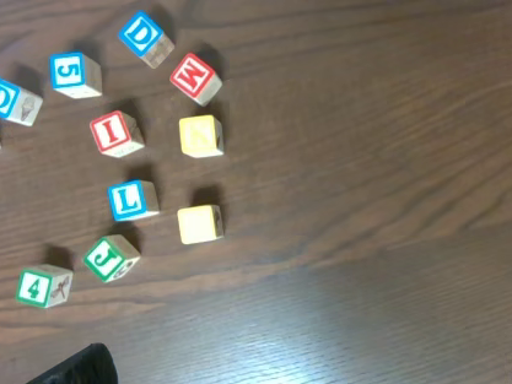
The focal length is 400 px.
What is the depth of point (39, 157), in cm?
38.3
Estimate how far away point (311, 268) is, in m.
0.37
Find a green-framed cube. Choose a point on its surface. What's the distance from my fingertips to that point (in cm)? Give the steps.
Where the fingertips would meet: pixel (303, 365), depth ≈ 9.5 cm
Green-framed cube: pixel (113, 257), depth ≈ 35.1 cm
Forward = object depth - fingertip depth = 35.1 - 9.5 = 25.6 cm
Right of the fingertips ≈ -16.8 cm
Down from the fingertips ≈ -0.1 cm
Distance = √(forward² + right² + down²) = √(25.6² + (-16.8)² + (-0.1)²) = 30.6 cm
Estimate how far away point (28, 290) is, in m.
0.35
